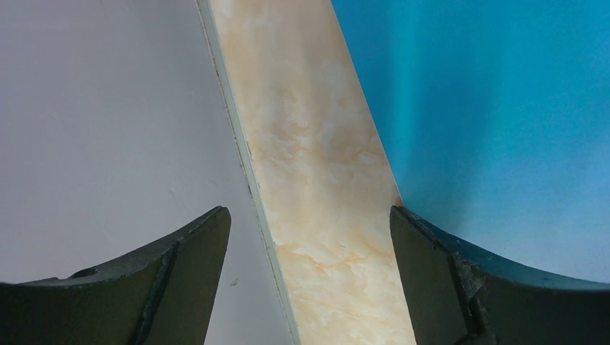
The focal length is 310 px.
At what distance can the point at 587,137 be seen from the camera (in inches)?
3.87

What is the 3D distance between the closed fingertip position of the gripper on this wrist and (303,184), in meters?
0.028

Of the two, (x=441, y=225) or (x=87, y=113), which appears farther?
(x=87, y=113)

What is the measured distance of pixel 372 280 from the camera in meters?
0.177

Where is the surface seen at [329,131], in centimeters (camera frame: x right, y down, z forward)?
(0.9, -2.0, 15.2)

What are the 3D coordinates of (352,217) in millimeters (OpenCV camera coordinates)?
(22, 24, 166)

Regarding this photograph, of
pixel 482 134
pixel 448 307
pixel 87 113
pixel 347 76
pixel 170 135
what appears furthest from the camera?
pixel 170 135

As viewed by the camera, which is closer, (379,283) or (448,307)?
(448,307)

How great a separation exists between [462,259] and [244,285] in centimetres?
23.2

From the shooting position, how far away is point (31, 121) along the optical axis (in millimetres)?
148

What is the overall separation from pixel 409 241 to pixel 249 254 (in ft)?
0.628

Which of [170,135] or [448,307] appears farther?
[170,135]

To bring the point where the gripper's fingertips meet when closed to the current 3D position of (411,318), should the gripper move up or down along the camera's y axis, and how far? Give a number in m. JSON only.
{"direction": "down", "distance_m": 0.038}

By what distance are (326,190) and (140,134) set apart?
0.122 meters

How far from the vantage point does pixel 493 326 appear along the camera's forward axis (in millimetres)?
67

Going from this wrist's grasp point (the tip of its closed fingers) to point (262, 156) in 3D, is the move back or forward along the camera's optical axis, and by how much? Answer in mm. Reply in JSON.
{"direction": "forward", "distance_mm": 33}

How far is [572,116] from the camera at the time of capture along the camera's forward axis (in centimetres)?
9.8

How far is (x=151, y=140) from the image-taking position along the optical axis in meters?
0.198

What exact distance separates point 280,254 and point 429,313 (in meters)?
0.126

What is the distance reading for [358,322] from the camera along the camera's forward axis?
0.198 metres

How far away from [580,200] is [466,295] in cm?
6.4

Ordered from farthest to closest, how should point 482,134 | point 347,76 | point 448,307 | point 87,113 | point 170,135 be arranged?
point 170,135 > point 87,113 > point 347,76 > point 482,134 > point 448,307

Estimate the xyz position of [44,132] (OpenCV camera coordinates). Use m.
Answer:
(-0.132, -0.020, 0.153)

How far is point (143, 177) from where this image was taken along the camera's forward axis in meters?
0.196

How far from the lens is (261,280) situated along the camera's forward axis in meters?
0.296

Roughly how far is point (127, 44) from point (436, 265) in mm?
199

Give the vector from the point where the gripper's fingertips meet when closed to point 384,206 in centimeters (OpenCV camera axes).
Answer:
(3.6, -0.3, 0.3)
